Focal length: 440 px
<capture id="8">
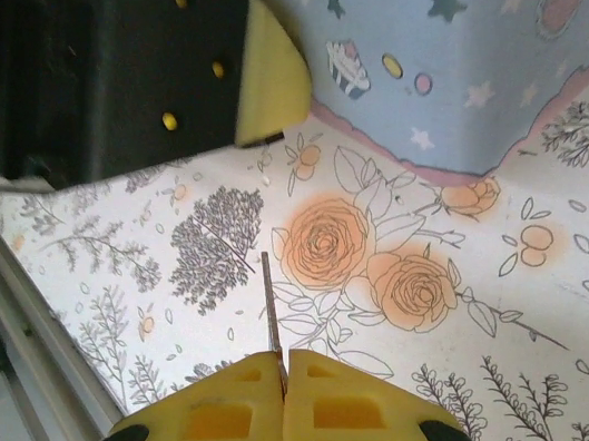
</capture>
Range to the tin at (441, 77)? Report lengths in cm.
around 9 cm
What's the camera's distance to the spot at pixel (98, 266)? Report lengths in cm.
around 25 cm
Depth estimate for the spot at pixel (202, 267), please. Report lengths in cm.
around 21 cm
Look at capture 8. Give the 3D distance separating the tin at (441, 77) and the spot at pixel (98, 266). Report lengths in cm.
around 22 cm
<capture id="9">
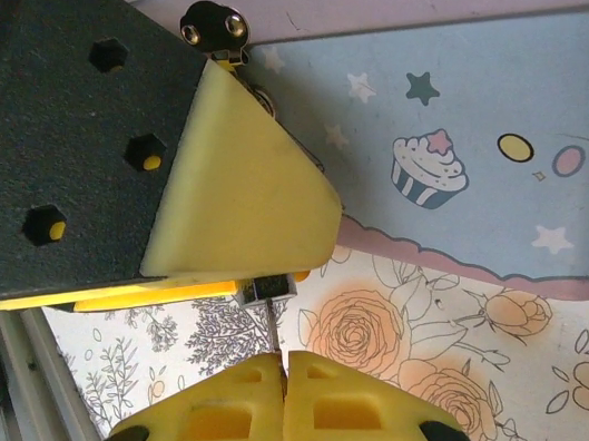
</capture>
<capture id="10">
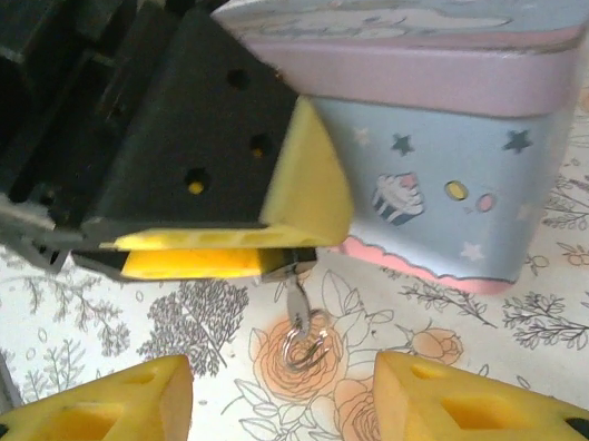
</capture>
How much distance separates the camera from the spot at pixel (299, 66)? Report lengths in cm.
around 13 cm
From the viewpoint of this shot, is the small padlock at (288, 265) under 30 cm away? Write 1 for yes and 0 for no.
1
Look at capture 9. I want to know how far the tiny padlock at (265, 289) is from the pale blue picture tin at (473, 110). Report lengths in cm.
around 5 cm
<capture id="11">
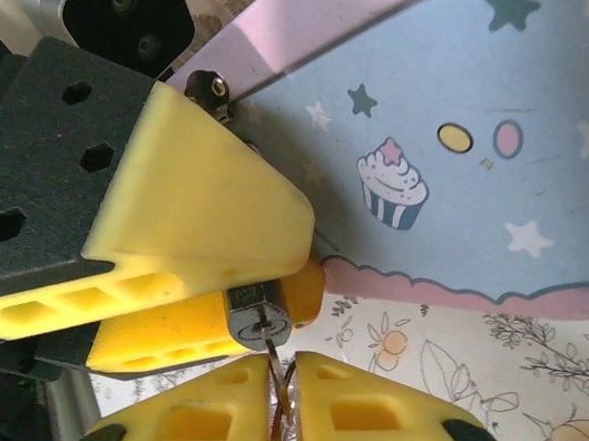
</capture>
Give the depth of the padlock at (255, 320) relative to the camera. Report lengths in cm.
around 9 cm
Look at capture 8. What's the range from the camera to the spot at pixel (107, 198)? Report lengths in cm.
around 27 cm
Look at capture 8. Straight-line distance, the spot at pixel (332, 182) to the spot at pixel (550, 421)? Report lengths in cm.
around 11 cm
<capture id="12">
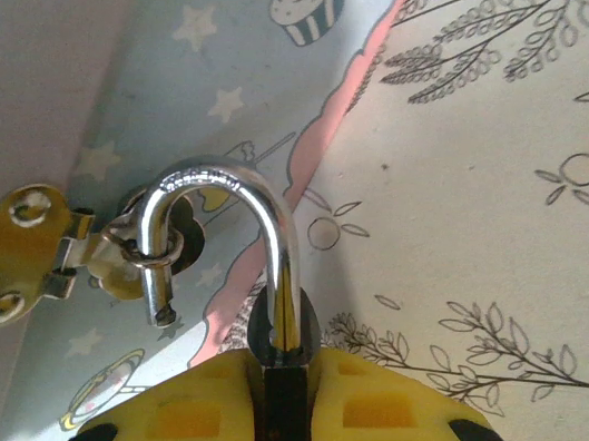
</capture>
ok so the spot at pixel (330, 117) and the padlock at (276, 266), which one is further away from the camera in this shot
the spot at pixel (330, 117)
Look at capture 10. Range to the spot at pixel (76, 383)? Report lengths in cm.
around 22 cm
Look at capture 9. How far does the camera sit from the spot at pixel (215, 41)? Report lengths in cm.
around 10 cm
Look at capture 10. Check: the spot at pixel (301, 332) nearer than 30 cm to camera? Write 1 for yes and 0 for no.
1
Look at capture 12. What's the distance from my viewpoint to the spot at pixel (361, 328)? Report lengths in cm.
around 10 cm
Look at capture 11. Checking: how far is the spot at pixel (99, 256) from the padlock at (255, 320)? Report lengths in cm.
around 4 cm
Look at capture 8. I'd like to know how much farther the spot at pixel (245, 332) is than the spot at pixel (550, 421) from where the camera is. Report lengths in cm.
around 6 cm
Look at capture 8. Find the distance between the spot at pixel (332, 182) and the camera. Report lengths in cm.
around 19 cm
